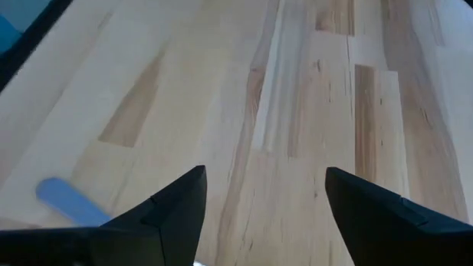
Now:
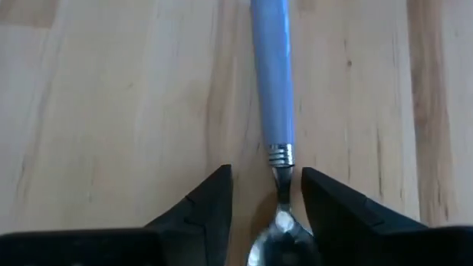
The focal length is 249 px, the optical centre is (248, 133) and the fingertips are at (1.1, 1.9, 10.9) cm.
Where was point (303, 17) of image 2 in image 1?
[290, 161]
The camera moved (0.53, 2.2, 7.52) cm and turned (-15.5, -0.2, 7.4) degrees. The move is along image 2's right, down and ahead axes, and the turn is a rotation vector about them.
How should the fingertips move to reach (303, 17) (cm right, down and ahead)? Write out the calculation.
In image 1: (290, 161)
Lens distortion: small
Without the rotation = (290, 161) rotated by (15.5, 0.2, -7.4) degrees = (290, 88)
Shift in y = 88 − 17 = 71 px
Pixels from centre = 88 − 133 = -45 px
Depth = (focal length × move down − pixels from centre × move ahead) ÷ shift = (249 × 2.2 − (-45) × 7.52) ÷ 71 = (547.8 − (-338.4)) ÷ 71 = 886.2 ÷ 71 = 12.5 cm
Right of the camera = (x − centre x) × depth ÷ focal length = (303 − 248) × 12.5 ÷ 249 = 2.8 cm
Down from the camera = (y − centre y) × depth ÷ focal length = (17 − 133) × 12.5 ÷ 249 = -5.8 cm
Offset = (right, down, depth) − fingertips = (2.8, -5.8, 12.5) − (1.1, 1.9, 10.9) = (1.7, -7.7, 1.6) cm
Is that point where the fingertips would close? no
